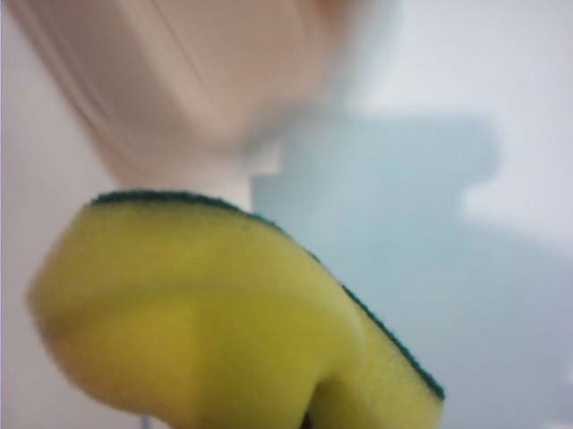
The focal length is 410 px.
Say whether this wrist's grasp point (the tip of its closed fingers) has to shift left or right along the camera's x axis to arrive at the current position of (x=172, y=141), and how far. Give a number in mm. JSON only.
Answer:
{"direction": "left", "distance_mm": 43}

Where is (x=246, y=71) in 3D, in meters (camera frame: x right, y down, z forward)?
(-0.019, -0.058, 0.169)

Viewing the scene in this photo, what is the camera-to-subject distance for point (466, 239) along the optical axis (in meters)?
0.156

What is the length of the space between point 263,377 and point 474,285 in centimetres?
11.1

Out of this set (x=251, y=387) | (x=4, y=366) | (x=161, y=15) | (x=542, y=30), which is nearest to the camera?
(x=251, y=387)

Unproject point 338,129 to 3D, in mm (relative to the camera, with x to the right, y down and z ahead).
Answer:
(19, -34, 162)

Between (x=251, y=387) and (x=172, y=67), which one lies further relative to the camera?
(x=172, y=67)

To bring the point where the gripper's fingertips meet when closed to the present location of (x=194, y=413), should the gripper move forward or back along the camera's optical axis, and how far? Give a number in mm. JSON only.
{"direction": "back", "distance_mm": 23}

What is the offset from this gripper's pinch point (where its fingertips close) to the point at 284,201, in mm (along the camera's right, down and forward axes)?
(6, -42, 73)

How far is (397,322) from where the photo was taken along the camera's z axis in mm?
162

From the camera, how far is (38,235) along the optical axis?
0.631 ft

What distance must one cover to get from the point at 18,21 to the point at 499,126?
0.700ft

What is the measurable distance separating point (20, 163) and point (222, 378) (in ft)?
0.573

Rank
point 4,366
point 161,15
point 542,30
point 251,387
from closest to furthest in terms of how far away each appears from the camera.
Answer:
point 251,387 < point 542,30 < point 161,15 < point 4,366

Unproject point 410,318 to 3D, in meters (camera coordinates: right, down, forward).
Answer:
(0.047, 0.042, 0.161)

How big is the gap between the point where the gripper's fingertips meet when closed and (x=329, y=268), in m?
0.076

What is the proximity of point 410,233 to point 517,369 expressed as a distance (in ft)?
0.211

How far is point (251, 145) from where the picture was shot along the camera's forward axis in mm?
170

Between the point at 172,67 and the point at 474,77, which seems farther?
the point at 172,67

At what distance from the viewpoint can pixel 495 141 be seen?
15.1cm

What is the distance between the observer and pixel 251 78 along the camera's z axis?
0.168m

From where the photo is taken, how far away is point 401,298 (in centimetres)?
16.2

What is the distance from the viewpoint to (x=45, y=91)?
0.187 metres

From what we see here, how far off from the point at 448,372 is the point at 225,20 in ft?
0.549

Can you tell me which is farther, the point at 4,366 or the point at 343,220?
the point at 4,366

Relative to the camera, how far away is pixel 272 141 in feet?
0.551

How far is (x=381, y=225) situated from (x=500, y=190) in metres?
0.045
